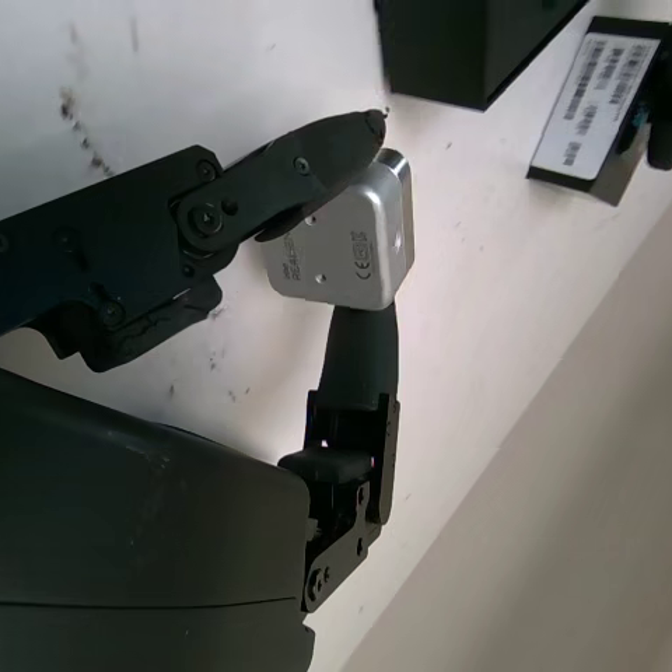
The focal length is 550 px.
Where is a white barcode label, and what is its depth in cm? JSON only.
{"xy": [611, 66], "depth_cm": 30.4}
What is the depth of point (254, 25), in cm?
15.2
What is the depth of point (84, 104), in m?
0.129
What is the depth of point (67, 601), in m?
0.061
